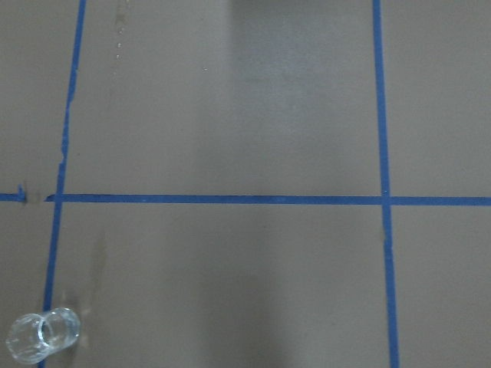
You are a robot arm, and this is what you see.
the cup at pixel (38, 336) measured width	4.8 cm
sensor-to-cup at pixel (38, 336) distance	37.5 cm
